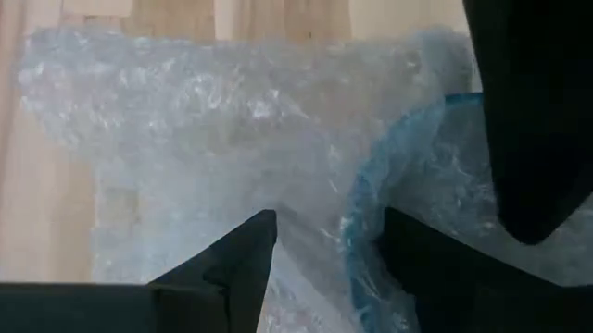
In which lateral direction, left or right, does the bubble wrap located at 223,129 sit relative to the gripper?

Left

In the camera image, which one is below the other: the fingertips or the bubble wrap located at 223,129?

The fingertips

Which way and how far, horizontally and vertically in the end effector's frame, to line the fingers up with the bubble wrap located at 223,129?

0.046 m left, then 0.022 m up

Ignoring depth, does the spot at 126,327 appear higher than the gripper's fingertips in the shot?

No

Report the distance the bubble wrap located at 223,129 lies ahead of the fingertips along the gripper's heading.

Approximately 0.045 m

